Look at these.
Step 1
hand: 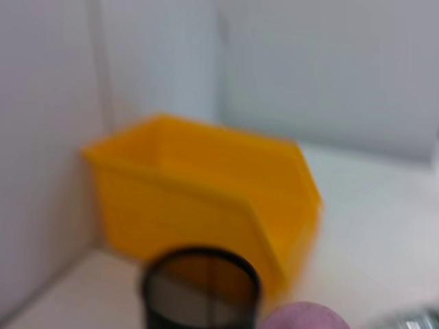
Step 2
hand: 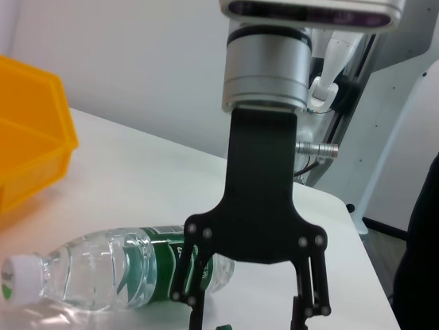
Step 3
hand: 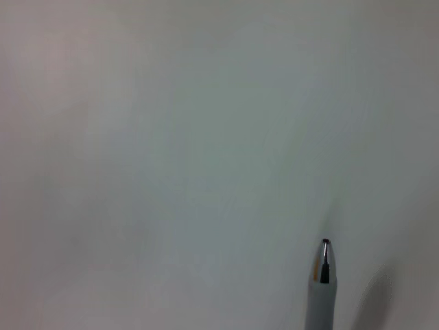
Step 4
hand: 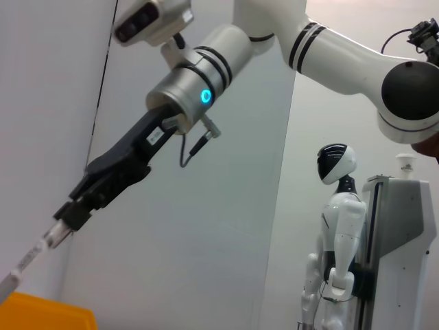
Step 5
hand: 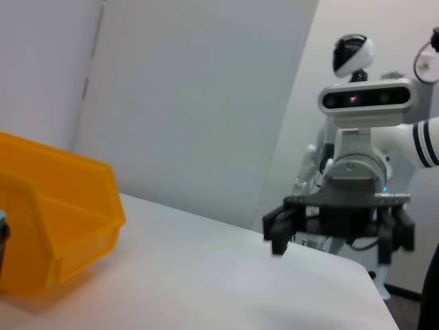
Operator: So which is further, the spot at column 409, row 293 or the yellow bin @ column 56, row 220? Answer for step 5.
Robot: spot at column 409, row 293
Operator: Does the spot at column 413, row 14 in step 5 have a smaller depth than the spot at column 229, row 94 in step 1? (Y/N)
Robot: N
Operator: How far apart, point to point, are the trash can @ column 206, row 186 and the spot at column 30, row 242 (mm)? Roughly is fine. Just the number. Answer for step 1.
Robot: 171
